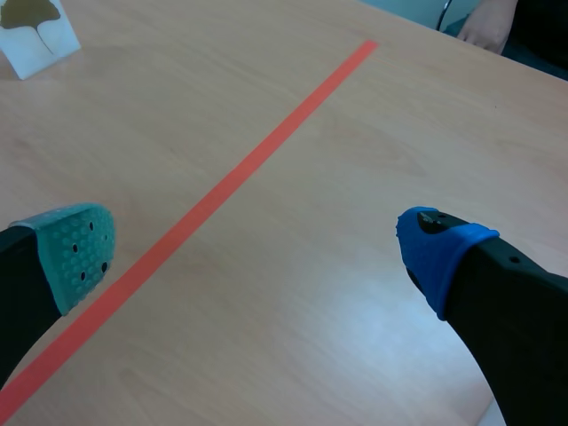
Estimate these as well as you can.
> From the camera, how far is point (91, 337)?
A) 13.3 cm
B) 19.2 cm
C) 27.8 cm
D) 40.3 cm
C
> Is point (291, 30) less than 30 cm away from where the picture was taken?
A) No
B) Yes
A
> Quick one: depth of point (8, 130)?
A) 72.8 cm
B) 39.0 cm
B
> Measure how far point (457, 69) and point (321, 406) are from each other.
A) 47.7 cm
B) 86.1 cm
A
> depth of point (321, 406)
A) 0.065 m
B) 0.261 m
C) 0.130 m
B
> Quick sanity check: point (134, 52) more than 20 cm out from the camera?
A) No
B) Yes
B
